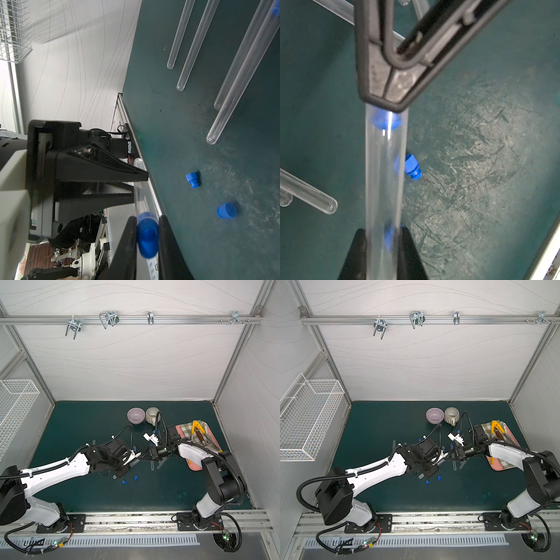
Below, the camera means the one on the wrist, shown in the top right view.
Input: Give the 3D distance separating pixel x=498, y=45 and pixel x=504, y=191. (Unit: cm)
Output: 13.2
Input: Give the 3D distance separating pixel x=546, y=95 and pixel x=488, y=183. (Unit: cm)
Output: 9.7
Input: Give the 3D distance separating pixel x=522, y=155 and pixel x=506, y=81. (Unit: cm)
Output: 6.9
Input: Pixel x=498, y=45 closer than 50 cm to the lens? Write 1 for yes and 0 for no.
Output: 1
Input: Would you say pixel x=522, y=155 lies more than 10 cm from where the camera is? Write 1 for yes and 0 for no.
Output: 1
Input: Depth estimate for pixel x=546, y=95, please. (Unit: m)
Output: 0.221
